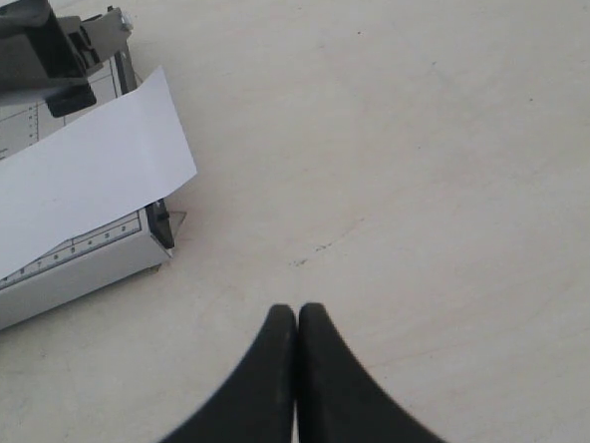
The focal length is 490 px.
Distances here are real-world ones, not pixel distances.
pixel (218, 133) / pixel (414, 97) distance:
0.141 m
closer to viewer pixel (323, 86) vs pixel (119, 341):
Pixel (119, 341)
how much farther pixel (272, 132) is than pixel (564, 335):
0.112 m
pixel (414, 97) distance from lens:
0.335 m
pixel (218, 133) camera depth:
0.358 m
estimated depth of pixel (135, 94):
0.338 m
